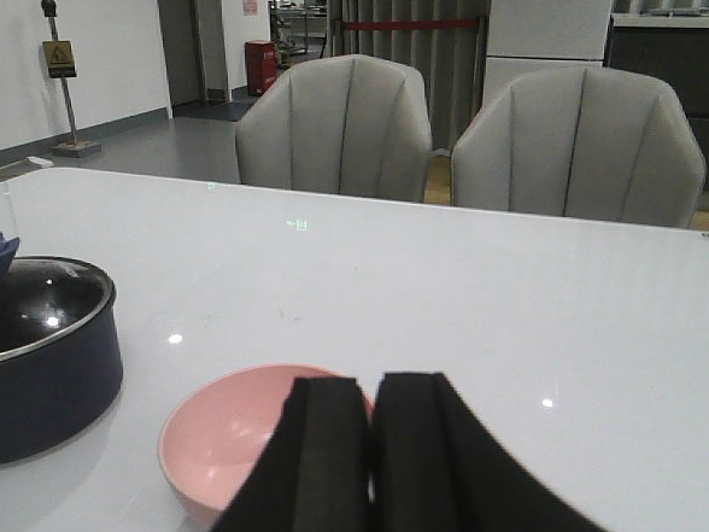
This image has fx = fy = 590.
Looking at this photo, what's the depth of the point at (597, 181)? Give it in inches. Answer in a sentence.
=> The point at (597, 181) appears at a camera distance of 48.6 inches.
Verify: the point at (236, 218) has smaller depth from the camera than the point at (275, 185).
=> yes
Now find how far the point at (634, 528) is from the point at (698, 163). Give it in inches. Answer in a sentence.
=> Measured in 3D, the distance from the point at (698, 163) to the point at (634, 528) is 35.6 inches.
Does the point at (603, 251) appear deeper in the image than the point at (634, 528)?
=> yes
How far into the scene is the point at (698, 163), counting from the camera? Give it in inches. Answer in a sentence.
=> Measured from the camera, the point at (698, 163) is 42.4 inches away.
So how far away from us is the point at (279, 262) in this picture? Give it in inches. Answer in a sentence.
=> In this image, the depth of the point at (279, 262) is roughly 28.9 inches.
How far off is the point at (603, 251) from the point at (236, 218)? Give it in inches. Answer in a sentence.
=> In the real scene, the point at (236, 218) and the point at (603, 251) are separated by 19.9 inches, point to point.
